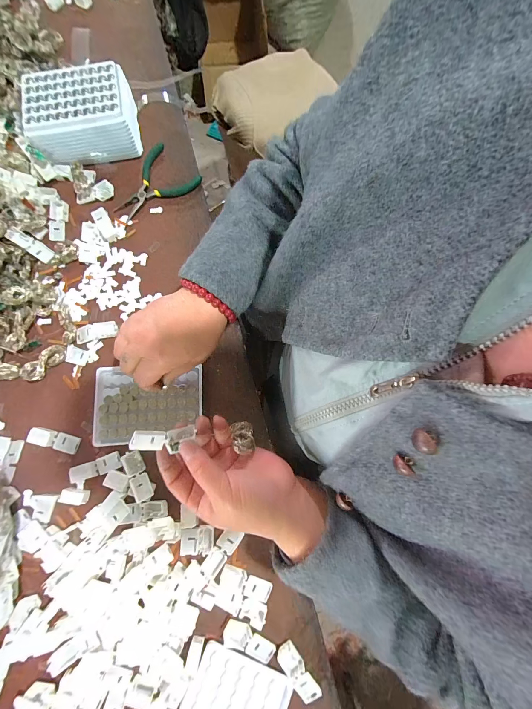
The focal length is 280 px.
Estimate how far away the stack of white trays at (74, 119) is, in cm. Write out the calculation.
Edge pixels: (21, 113), (137, 113)
Real size parallel to the image plane ≈ 15.9 cm
Apparent size = 137 − 21 = 116 px
Distance from the camera = focal length × real size / apparent size = 280 × 15.9 / 116 = 38.4 cm
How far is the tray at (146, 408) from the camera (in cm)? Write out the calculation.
Edge pixels: (93, 407), (202, 407)
Real size parallel to the image plane ≈ 13.3 cm
Apparent size = 202 − 93 = 109 px
Distance from the camera = focal length × real size / apparent size = 280 × 13.3 / 109 = 34.2 cm
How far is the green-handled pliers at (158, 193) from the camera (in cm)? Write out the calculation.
Edge pixels: (117, 211), (202, 178)
Real size parallel to the image plane ≈ 12.9 cm
Apparent size = √((202 − 117)² + (211 − 178)²) = 91 px
Distance from the camera = focal length × real size / apparent size = 280 × 12.9 / 91 = 39.7 cm
